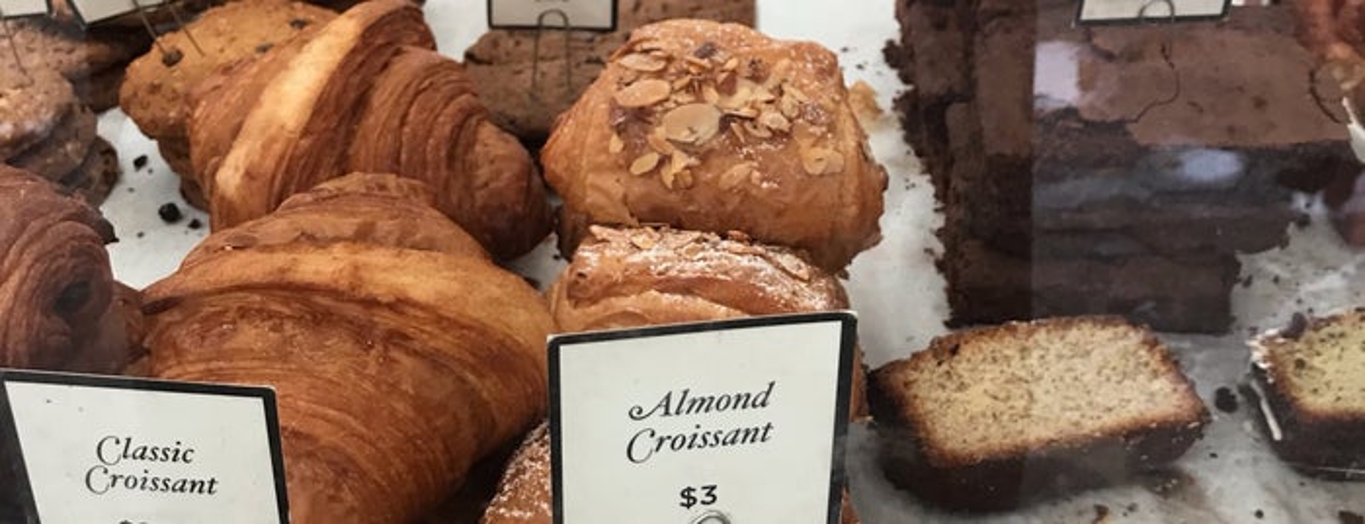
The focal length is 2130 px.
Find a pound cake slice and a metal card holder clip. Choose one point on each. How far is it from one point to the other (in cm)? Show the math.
Pound cake slice: pixel (1034, 411), depth ≈ 67.9 cm
Metal card holder clip: pixel (537, 51), depth ≈ 81.0 cm
Offset in the image plane ≈ 21.0 cm
Depth offset = 81.0 − 67.9 = 13.1 cm
Total distance = √(offset in the image plane² + depth offset²) = √(21.0² + 13.1²) = 24.8 cm
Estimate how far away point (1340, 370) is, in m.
0.70
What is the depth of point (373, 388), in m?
0.57
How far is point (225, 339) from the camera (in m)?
0.57
